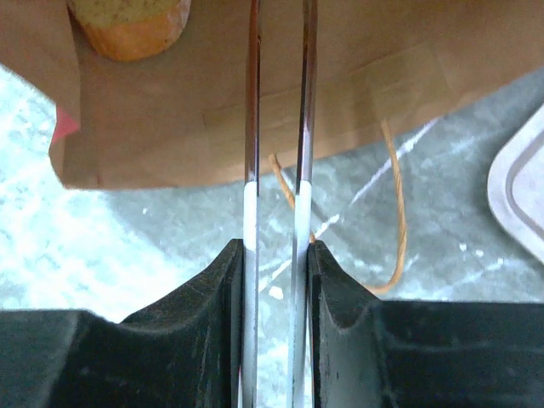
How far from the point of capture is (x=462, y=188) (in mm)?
227

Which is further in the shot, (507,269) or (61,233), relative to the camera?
(61,233)

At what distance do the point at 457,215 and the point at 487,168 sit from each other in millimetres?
36

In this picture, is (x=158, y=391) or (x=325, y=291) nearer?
(x=158, y=391)

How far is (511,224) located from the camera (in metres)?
0.220

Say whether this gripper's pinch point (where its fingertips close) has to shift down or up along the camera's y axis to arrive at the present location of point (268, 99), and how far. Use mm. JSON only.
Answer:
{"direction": "up", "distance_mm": 86}

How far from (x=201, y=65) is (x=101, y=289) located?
16.7cm

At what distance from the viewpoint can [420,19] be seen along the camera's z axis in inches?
8.70

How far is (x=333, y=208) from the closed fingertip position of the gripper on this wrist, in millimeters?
97

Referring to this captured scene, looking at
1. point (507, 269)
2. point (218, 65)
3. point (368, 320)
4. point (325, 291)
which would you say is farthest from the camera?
point (218, 65)

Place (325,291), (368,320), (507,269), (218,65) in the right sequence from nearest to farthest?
(368,320), (325,291), (507,269), (218,65)

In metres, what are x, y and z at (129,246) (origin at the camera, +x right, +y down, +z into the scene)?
(-0.096, 0.029, 0.257)

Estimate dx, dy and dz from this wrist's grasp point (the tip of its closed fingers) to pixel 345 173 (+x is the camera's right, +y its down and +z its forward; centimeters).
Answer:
(4.5, -3.8, 9.0)

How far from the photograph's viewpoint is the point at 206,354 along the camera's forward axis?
0.077 metres

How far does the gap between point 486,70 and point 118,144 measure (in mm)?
245

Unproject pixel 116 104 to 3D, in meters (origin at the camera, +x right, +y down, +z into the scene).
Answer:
(-0.107, -0.069, 0.261)

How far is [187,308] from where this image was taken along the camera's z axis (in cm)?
8.1

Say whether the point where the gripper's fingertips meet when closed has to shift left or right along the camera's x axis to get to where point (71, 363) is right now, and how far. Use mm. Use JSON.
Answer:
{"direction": "left", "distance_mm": 24}

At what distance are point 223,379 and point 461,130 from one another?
0.214 metres

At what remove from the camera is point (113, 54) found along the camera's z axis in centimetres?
25.6

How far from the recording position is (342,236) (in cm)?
23.6

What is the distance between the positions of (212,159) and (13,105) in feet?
0.526

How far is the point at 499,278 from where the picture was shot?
219mm

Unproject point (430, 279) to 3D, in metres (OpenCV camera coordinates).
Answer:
(0.100, 0.047, 0.225)

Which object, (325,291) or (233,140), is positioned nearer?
(325,291)

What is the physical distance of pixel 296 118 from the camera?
0.234m

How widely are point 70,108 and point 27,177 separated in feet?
0.209
